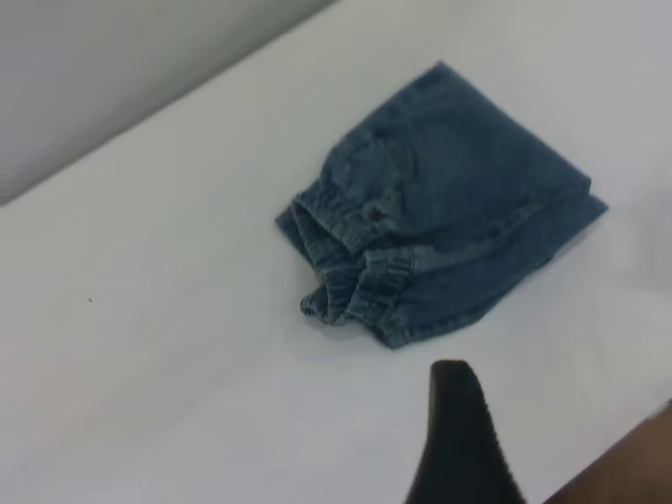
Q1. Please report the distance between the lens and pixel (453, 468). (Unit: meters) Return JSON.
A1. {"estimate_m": 0.089}

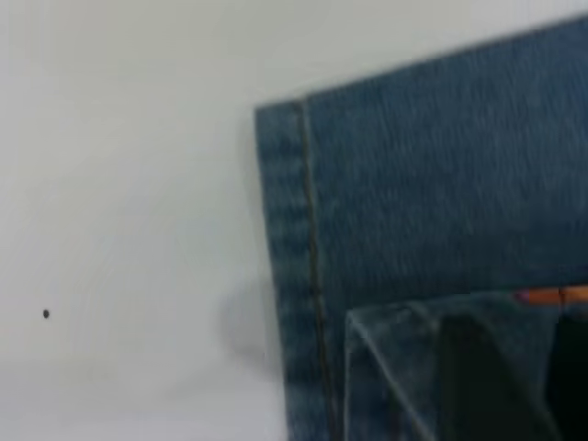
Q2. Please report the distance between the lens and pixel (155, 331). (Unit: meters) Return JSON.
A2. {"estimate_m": 0.168}

